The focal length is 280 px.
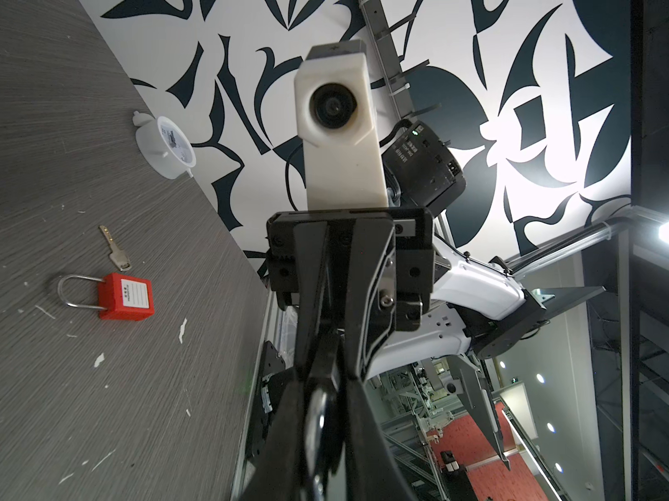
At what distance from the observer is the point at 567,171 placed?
27.62 inches

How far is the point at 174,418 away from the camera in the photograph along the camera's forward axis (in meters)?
0.295

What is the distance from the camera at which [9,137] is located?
0.784 ft

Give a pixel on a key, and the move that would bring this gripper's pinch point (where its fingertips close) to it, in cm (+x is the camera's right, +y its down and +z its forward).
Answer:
(318, 412), offset (0.1, -0.8, -2.1)

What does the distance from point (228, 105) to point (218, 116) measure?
0.030 metres

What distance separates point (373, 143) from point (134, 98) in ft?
1.680

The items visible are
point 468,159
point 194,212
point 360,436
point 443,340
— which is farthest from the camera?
point 468,159

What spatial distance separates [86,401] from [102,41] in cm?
51.2

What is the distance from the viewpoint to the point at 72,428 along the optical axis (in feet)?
0.678

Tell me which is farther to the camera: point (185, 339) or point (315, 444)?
point (185, 339)

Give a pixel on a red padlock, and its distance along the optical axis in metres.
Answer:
(125, 297), 0.268 metres

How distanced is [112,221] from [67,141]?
0.094m

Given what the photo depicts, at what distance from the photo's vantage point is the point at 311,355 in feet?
0.329

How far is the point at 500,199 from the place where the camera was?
71.1cm

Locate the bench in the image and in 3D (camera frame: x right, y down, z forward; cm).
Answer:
[19, 130], at (-30.1, -10.7, 25.0)

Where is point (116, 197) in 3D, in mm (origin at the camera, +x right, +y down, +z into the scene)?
(-270, -61, 332)

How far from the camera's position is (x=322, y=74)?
116mm

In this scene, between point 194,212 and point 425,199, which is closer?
point 425,199

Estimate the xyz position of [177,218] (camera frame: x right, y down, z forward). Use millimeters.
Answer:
(-252, -48, 436)

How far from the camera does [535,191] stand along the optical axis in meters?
0.713

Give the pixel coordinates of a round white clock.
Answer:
(167,149)
